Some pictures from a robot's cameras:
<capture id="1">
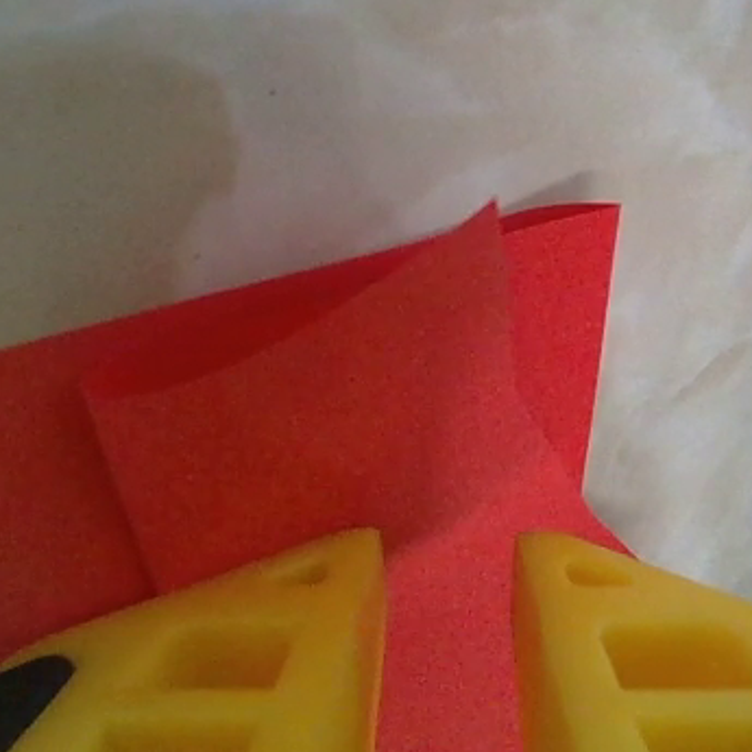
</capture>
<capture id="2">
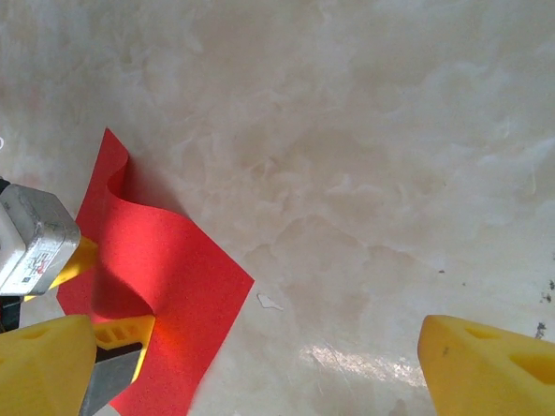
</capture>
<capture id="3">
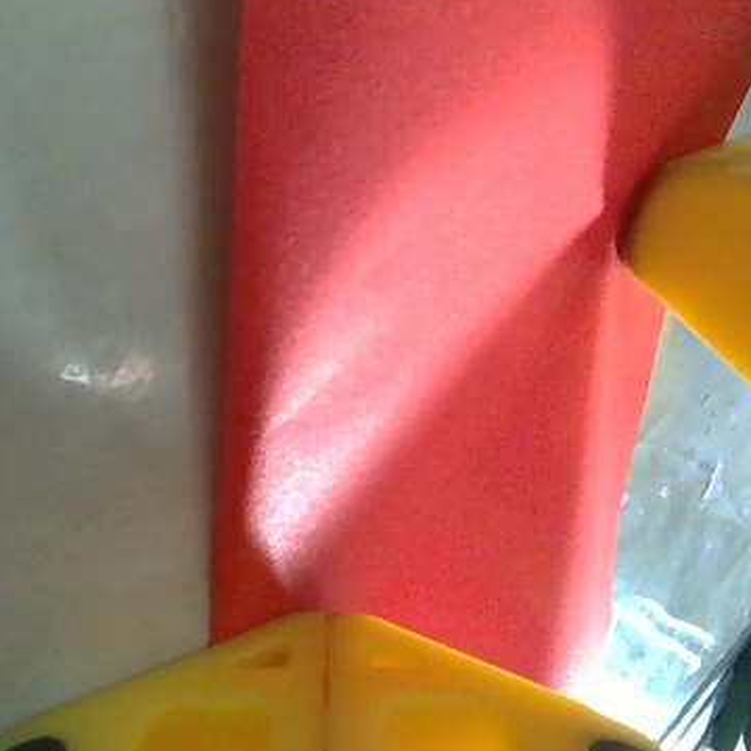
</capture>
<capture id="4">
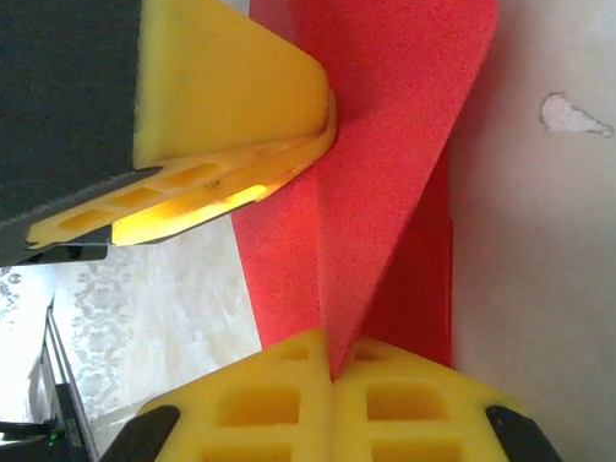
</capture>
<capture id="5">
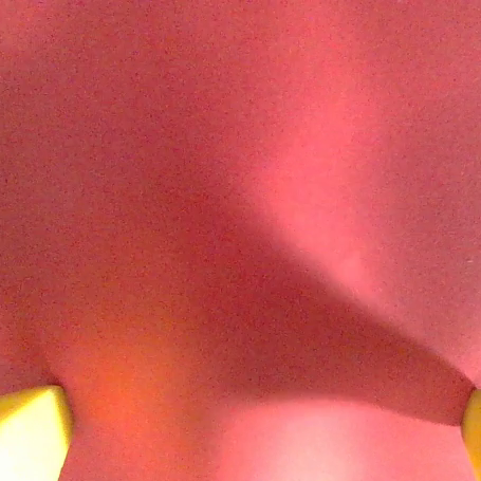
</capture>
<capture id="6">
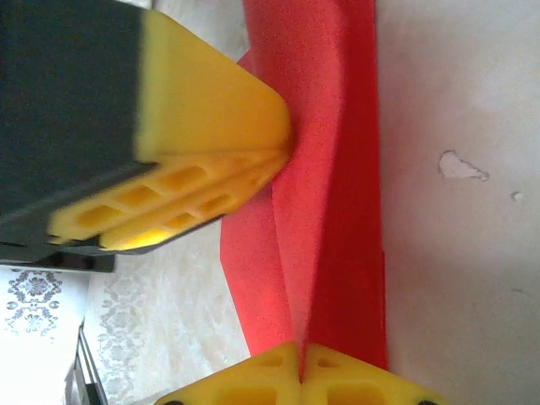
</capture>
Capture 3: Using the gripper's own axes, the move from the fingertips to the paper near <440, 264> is 1.2 centimetres to the right, 4.3 centimetres up and 1.1 centimetres forward.
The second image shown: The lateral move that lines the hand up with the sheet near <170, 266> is 5.5 centimetres to the left.
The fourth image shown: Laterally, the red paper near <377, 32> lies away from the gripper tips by 0.9 centimetres to the right.
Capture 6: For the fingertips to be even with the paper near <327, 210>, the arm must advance 2.1 centimetres.
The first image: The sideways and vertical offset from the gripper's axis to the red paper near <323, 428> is 1.2 centimetres to the left and 2.2 centimetres up.
